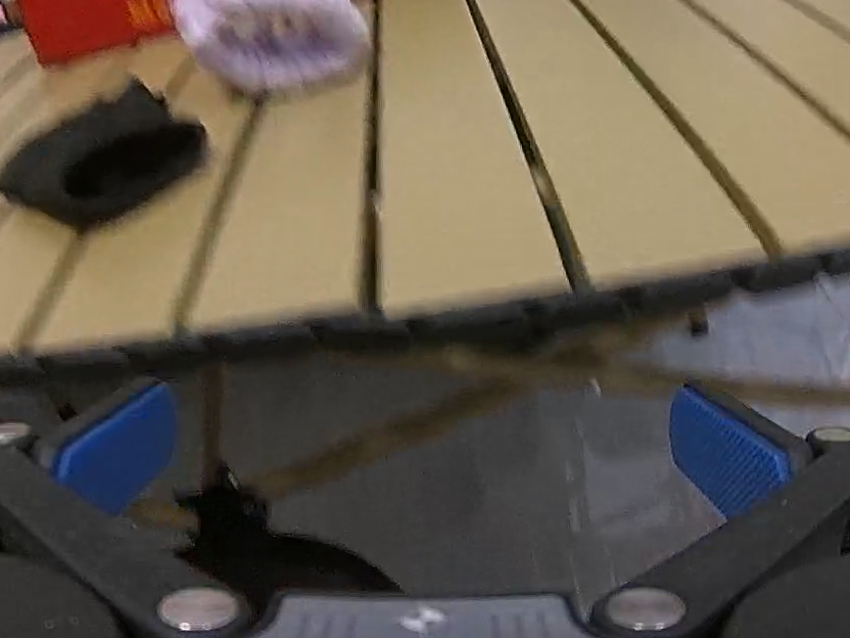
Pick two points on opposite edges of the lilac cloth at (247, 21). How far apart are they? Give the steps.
True size ≈ 8.9 cm
Opposite edges: (178, 31), (353, 6)
Apparent size = √((353 − 178)² + (31 − 6)²) = 177 px
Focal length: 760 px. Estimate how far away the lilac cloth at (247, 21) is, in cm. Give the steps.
Distance from the camera = focal length × true size / apparent size = 760 × 8.9 / 177 = 38.2 cm
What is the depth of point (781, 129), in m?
0.267
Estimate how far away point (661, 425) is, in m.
0.768
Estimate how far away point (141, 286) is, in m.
0.245
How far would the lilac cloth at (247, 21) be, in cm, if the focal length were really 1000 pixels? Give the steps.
Distance from the camera = focal length × true size / apparent size = 1000 × 8.9 / 177 = 50.3 cm
